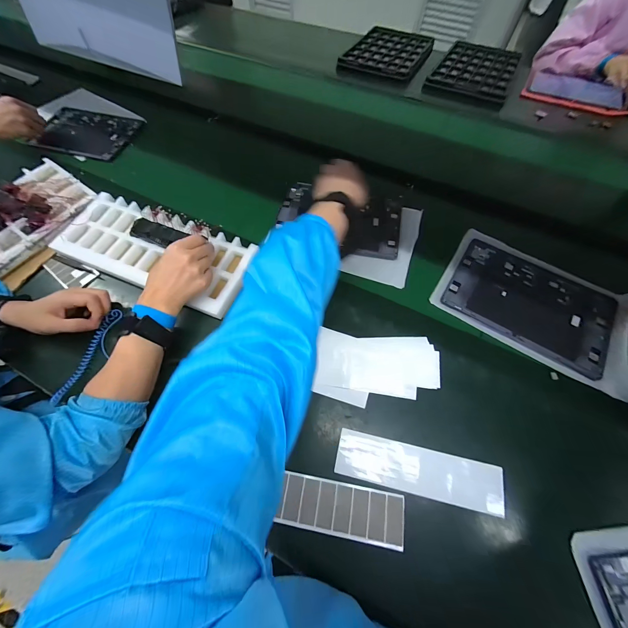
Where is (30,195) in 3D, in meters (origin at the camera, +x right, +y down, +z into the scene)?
(-0.585, -0.245, 0.562)

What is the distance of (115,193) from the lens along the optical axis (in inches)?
22.12

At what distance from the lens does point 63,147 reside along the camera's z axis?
0.69 m

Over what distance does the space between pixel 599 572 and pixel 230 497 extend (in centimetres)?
45.0

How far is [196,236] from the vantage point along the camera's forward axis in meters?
0.44

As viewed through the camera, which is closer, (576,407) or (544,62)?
(576,407)

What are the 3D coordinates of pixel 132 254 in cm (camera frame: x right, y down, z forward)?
(-33.7, -11.0, 50.6)

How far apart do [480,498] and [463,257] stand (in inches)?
15.60

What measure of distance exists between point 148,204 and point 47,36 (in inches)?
23.52

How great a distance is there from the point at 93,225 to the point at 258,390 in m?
0.55

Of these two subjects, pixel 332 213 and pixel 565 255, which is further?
pixel 565 255

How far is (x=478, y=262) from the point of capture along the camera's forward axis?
515 mm

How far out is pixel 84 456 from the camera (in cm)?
32.5

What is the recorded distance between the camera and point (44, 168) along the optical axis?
0.60 m

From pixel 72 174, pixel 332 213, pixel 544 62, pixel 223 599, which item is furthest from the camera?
pixel 544 62

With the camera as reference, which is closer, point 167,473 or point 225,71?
point 167,473

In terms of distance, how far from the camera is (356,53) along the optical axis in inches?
35.12

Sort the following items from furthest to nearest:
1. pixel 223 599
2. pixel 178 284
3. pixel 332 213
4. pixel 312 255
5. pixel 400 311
pixel 400 311
pixel 178 284
pixel 332 213
pixel 312 255
pixel 223 599

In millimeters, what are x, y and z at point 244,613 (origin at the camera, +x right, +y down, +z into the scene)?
(-33, 142, 129)

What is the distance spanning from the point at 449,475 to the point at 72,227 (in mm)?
770

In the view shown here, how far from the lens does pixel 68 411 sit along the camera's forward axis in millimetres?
334

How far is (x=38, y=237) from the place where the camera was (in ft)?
1.71

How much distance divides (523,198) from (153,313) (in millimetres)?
1438
